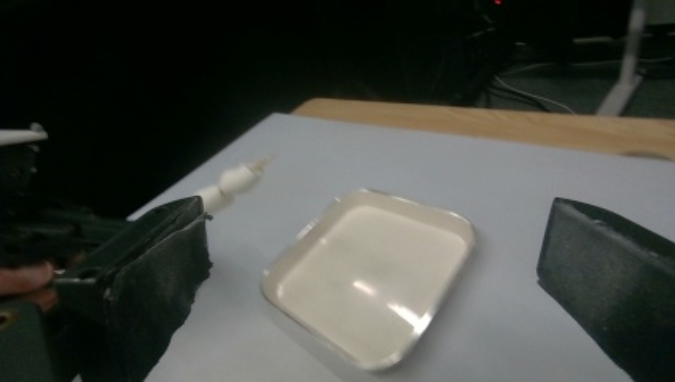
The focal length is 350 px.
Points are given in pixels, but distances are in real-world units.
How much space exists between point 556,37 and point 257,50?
1286 mm

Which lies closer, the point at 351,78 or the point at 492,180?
the point at 492,180

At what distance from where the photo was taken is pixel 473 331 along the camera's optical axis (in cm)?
23.5

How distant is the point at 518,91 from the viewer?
1.659m

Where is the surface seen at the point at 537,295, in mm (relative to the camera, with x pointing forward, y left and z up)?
(240, -140, -73)

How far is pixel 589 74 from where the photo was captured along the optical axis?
5.195ft

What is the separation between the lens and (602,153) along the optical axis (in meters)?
0.323

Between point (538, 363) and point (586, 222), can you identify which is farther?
point (538, 363)

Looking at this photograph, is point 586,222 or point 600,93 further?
point 600,93

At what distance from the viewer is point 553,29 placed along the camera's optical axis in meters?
1.492

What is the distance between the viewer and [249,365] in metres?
0.269

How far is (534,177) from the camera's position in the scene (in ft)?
1.070

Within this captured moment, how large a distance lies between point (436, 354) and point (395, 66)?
59.51 inches

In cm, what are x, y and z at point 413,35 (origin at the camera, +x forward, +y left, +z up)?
(149.9, -33.1, 67.3)

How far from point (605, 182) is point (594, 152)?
68 mm

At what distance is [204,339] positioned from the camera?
303mm

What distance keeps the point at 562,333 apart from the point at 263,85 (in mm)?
1292

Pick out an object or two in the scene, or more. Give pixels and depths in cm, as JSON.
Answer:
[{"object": "skewer", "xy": [234, 180], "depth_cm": 22.2}, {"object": "tray", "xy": [319, 231], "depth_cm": 35.0}]
